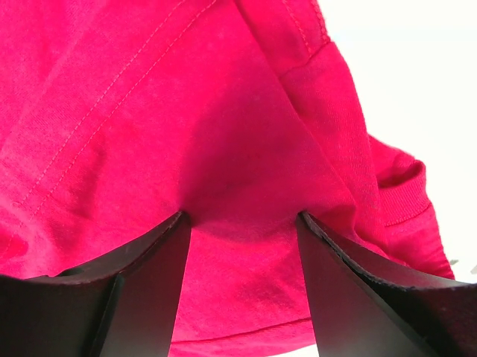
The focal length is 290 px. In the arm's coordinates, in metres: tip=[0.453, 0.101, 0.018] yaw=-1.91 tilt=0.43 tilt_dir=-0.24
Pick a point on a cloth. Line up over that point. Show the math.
Cloth: at (214, 109)
Going straight down, the gripper lands at: (241, 218)
Offset right in the picture: about -0.011 m
Offset up in the picture: about 0.055 m
Picture right, in the arm's axes = (cos(yaw), sin(yaw)) = (cos(-1.91), sin(-1.91)) = (-0.333, -0.943)
Picture up, in the arm's axes = (-sin(yaw), cos(yaw)) = (0.943, -0.333)
Move = offset right * picture right + offset up * picture up = -0.011 * (-0.333, -0.943) + 0.055 * (0.943, -0.333) = (0.056, -0.008) m
New position = tip + move = (0.453, 0.101) + (0.056, -0.008) = (0.509, 0.093) m
Length of the move = sqrt(0.056^2 + (-0.008)^2) = 0.057 m
Already lined up (within 0.02 m)? 0.057 >= 0.02, so no
